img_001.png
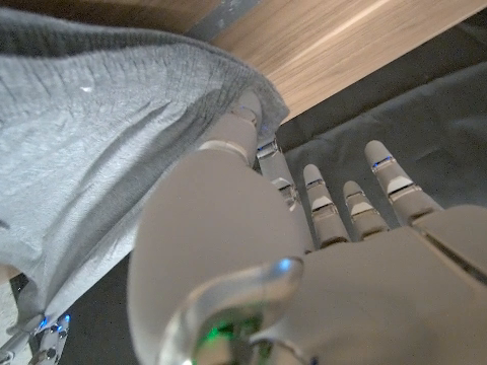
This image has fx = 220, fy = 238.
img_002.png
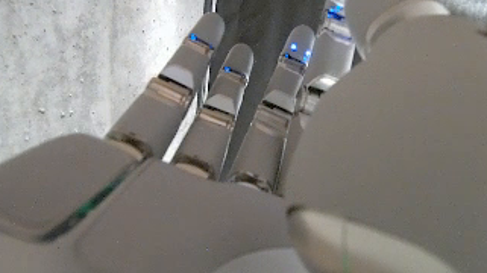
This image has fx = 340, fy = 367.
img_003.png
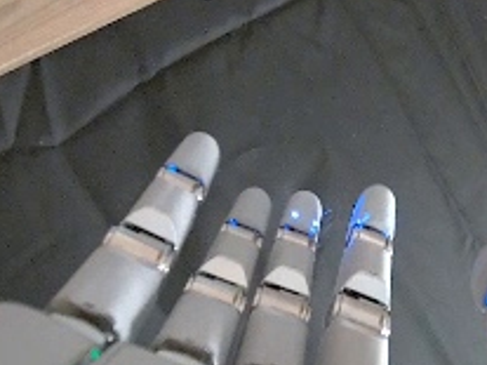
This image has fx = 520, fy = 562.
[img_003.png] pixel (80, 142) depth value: 46 cm.
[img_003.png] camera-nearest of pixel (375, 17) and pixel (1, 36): Pixel (1, 36).
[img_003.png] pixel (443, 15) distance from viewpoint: 54 cm.
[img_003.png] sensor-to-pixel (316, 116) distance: 50 cm.
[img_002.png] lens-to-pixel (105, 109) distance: 67 cm.
